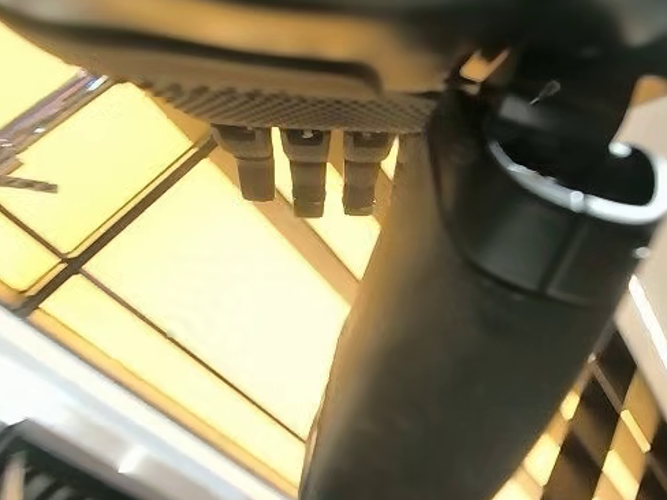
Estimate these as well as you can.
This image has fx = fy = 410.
**Question:** Which is nearer in depth, the spot at (570, 52) or the spot at (418, 395)?
[A] the spot at (570, 52)
[B] the spot at (418, 395)
**Answer:** A

**Question:** How far is the spot at (403, 384) from me, looking through this camera?
[A] 1.3 in
[B] 2.6 in
**Answer:** B

**Question:** Pick the nearer of the spot at (327, 420) and the spot at (473, 193).
[A] the spot at (327, 420)
[B] the spot at (473, 193)
**Answer:** B

**Question:** What's the camera's distance to the spot at (582, 144)?
[A] 1.1 in
[B] 2.0 in
**Answer:** B

